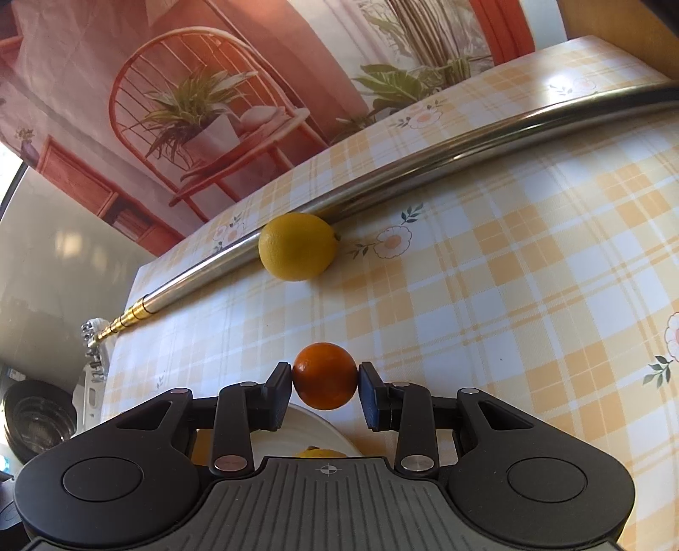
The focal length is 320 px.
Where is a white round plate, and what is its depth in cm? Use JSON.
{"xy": [302, 429], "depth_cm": 17.9}
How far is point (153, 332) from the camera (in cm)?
39.6
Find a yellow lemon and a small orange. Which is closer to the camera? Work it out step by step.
Yellow lemon: at (298, 246), depth ~ 22.9 cm
Small orange: at (324, 370), depth ~ 13.0 cm
Compare the depths: 13.0 < 22.9
Closer to the camera: small orange
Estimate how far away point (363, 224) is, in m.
0.26
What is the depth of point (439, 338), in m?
0.18
